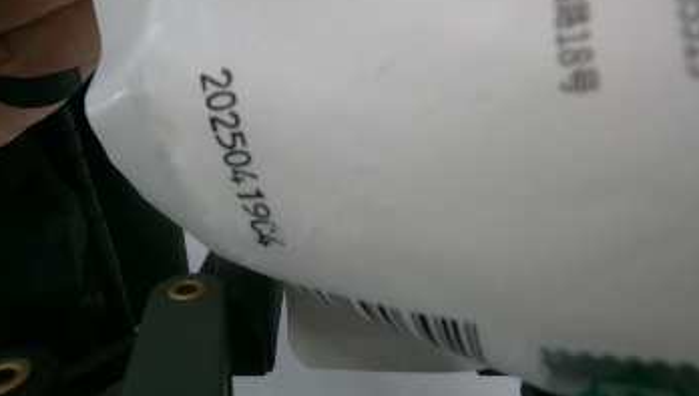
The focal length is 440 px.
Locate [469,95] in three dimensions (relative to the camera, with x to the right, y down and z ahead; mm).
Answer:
(13, -12, 50)

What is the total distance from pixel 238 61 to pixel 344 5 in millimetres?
16

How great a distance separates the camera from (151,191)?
0.070 metres

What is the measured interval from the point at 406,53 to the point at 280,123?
18mm

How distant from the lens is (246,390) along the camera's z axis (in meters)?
0.209

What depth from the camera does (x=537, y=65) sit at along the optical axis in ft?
0.155

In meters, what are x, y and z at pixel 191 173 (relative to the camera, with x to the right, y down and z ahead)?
(-0.024, -0.004, 0.064)

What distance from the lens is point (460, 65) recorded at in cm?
5.0

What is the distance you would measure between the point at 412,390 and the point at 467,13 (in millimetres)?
150

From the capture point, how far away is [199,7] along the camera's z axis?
0.193 ft

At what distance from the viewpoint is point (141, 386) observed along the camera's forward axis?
0.203ft

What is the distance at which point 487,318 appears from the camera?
58mm

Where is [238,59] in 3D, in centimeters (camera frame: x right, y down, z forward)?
(-1.5, -1.9, 5.7)

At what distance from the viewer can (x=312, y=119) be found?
2.20 inches

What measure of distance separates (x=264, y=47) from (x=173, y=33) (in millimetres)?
14

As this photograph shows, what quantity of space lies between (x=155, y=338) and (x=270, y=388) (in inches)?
5.75

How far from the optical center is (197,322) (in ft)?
0.248
